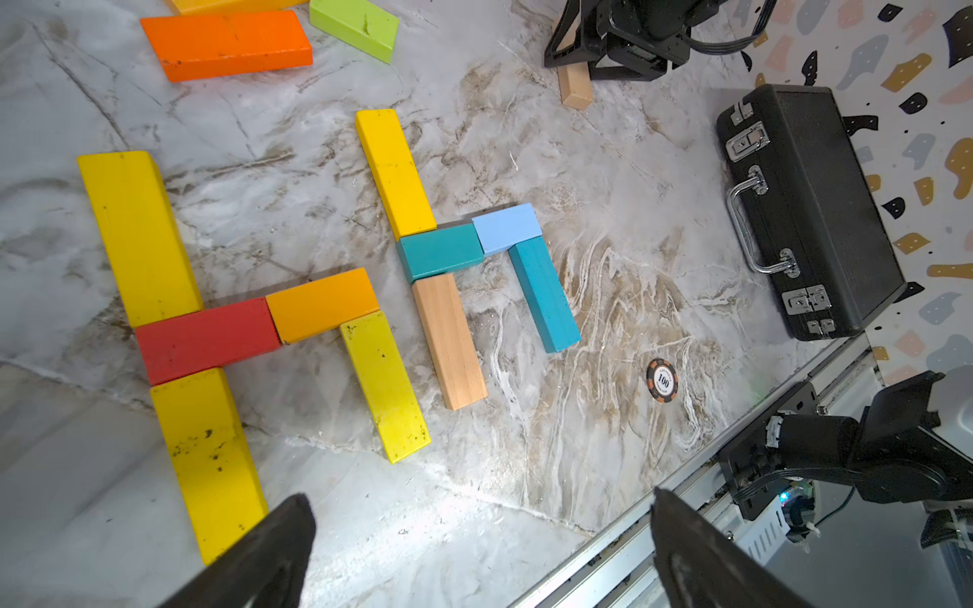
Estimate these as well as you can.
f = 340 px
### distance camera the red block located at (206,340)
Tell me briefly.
It's about 18.6 cm away.

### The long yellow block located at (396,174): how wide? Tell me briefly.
Maybe 3.2 cm.

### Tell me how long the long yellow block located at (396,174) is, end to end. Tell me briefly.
Best guess, 9.1 cm.

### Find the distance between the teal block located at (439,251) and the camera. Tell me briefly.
25.0 cm, roughly.

